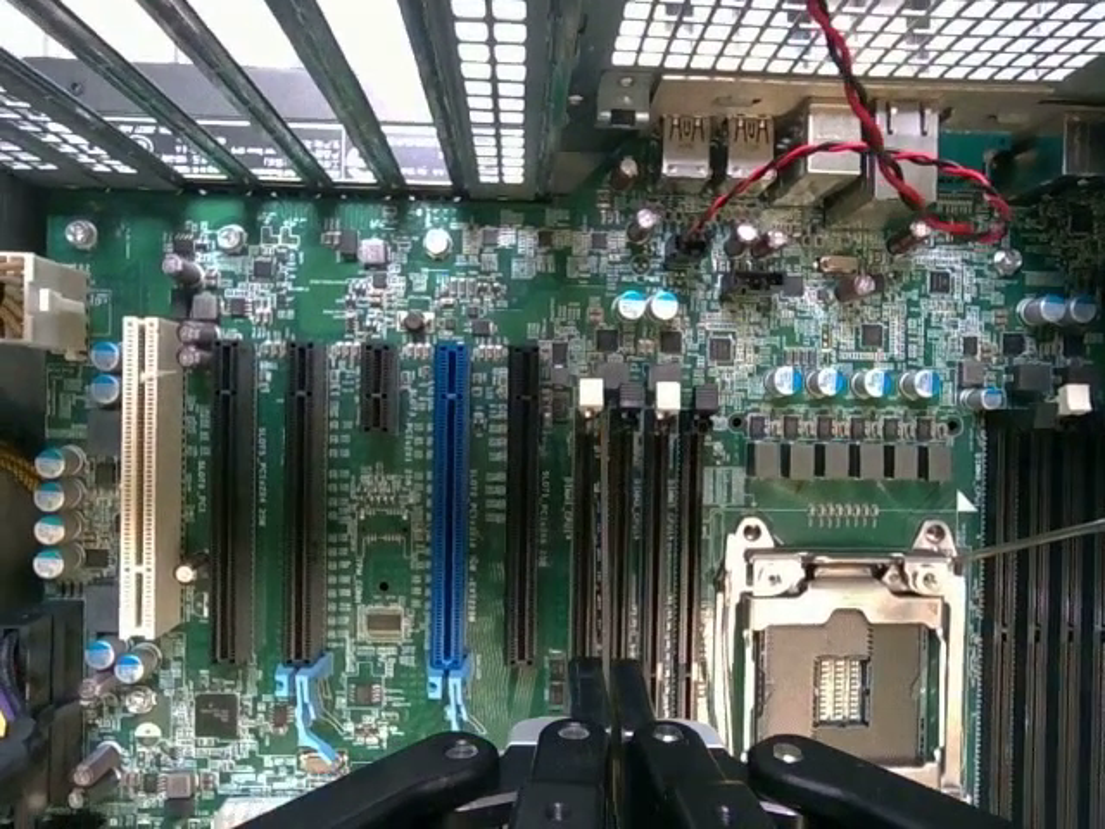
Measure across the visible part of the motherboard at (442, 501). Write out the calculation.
True size ≈ 26.4 cm
Opposite edges: (80, 511), (983, 488)
Size in pixels = √((983 - 80)² + (511 - 488)²) = 903 px
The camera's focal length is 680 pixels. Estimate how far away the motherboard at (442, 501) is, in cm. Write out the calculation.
Distance = focal length · true size / size in pixels = 680 · 26.4 / 903 = 19.9 cm
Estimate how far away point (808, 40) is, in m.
0.15
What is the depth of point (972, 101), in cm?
17.2
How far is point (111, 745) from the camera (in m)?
0.19
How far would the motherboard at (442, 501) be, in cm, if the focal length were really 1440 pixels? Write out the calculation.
Distance = focal length · true size / size in pixels = 1440 · 26.4 / 903 = 42.1 cm
